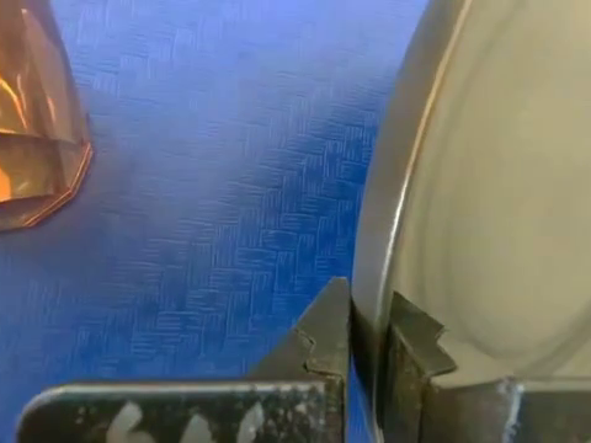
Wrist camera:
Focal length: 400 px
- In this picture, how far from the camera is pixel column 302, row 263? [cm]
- 15.6 cm
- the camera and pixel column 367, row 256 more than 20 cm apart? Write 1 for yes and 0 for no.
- 0
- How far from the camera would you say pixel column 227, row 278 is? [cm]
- 14.9 cm
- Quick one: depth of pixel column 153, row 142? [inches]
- 5.6 in
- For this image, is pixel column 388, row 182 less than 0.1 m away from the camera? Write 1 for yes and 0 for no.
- 1
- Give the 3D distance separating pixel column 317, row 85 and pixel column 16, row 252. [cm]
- 11.9 cm
